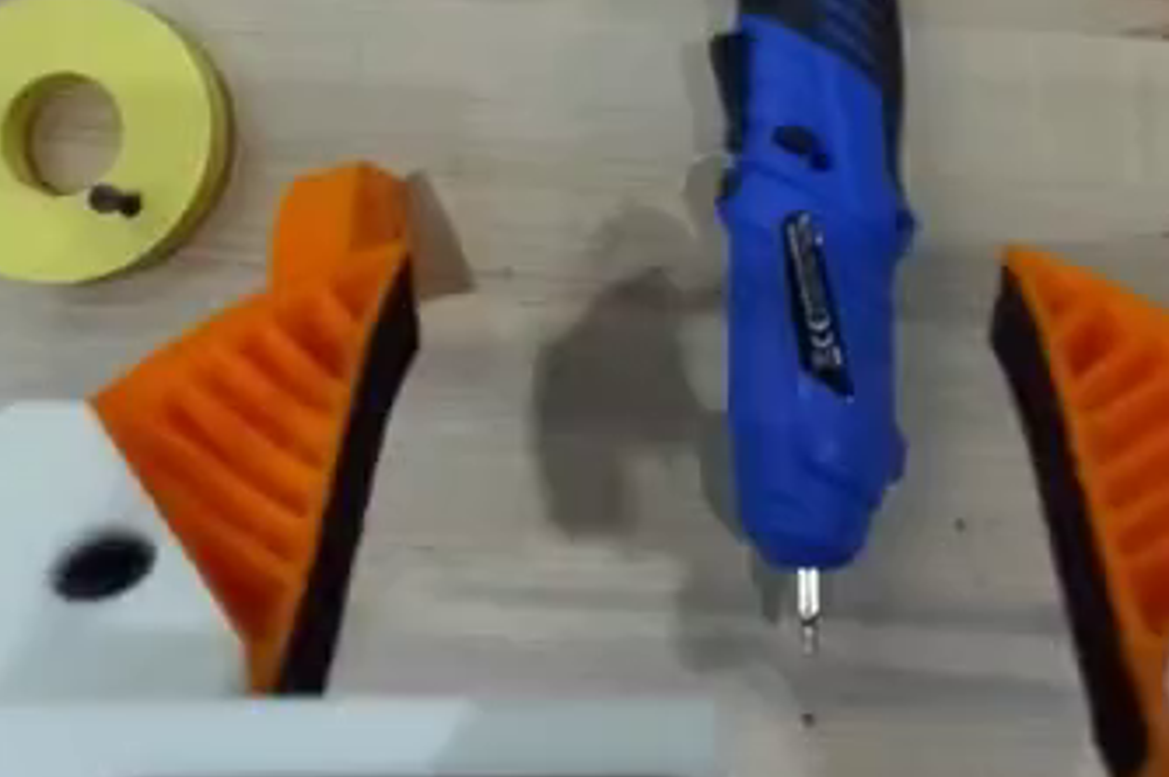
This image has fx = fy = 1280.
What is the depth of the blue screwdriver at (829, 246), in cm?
36.8
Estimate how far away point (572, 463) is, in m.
0.385
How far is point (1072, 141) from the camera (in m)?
0.395
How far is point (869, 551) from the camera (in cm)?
38.2
